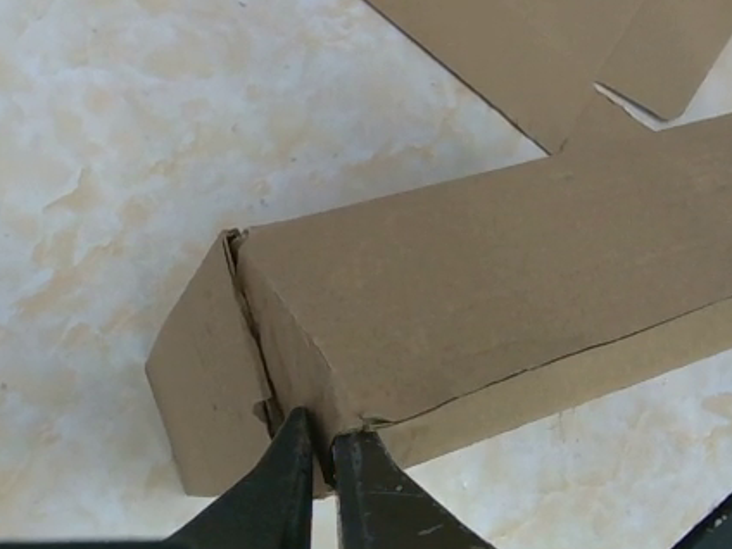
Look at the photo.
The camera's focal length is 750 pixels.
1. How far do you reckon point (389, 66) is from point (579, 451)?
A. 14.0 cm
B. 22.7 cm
B
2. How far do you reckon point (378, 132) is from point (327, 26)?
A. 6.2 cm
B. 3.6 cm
A
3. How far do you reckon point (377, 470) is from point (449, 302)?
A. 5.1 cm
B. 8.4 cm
A
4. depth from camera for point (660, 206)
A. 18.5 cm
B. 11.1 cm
A
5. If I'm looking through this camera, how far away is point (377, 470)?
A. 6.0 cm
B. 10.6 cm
B
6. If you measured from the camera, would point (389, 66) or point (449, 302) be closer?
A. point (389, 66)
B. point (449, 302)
B
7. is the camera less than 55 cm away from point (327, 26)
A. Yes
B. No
A
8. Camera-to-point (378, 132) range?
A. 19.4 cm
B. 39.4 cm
B
